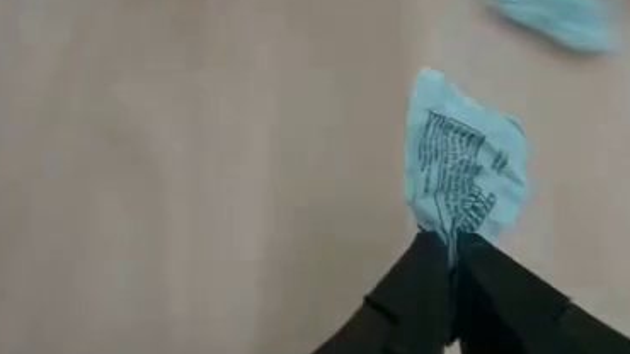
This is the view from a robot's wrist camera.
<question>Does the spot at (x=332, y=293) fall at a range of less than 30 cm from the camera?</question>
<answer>yes</answer>
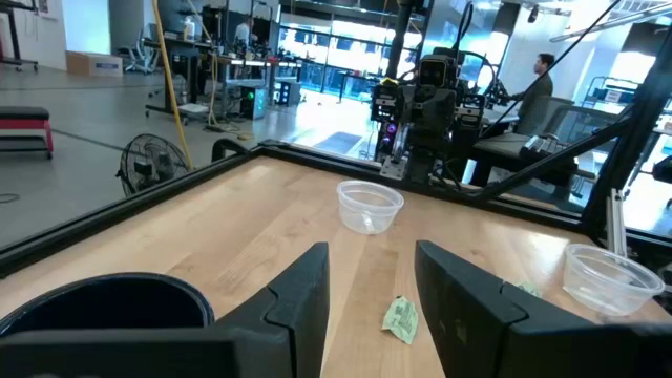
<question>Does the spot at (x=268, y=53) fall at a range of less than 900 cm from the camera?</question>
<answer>yes</answer>
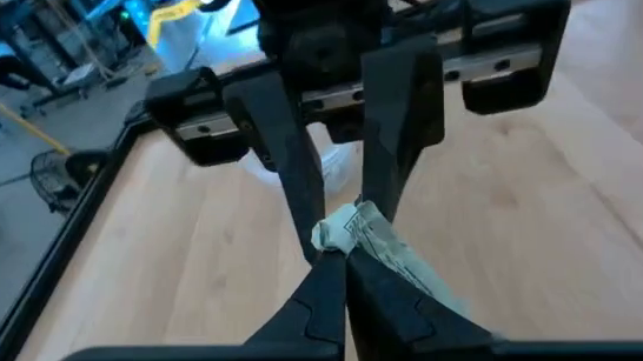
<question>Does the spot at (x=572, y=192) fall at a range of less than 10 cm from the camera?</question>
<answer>no</answer>
